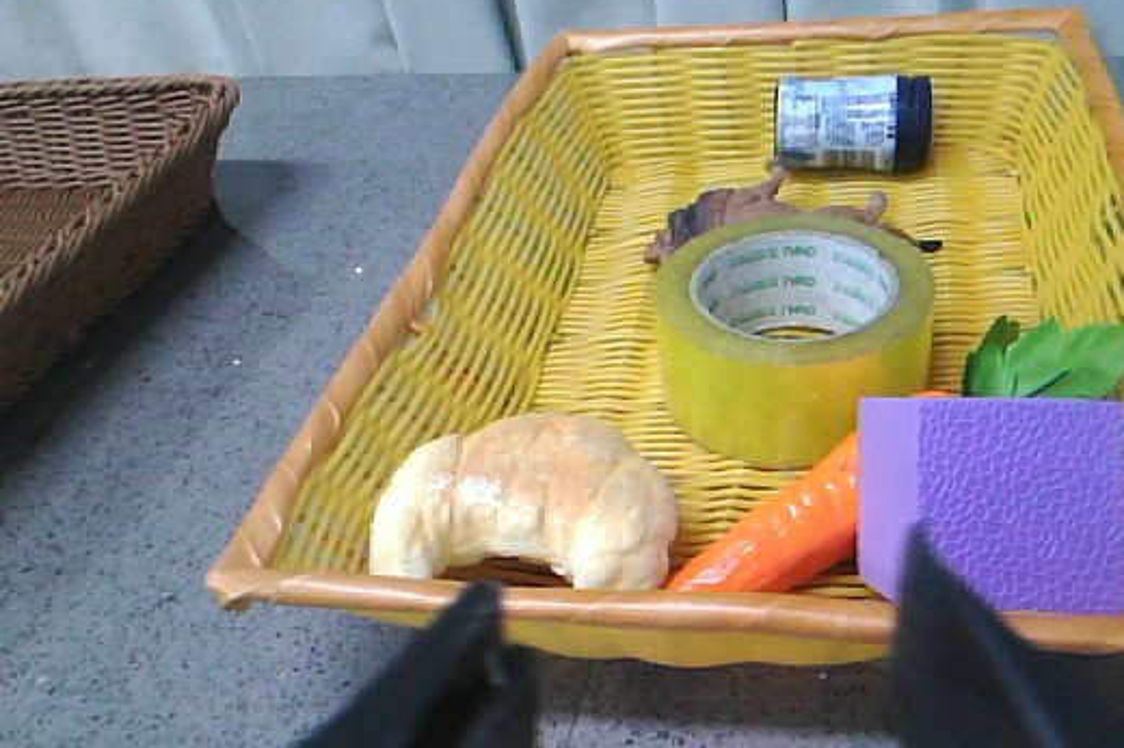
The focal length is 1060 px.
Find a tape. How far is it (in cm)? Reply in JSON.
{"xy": [794, 318], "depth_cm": 47.2}
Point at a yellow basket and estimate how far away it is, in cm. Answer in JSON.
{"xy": [522, 310], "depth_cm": 48.0}
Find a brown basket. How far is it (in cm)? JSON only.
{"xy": [109, 158], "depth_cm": 64.1}
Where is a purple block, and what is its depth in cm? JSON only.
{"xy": [1017, 483], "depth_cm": 29.0}
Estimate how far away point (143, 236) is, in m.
0.547
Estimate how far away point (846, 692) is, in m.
0.326
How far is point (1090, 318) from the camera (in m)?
0.409
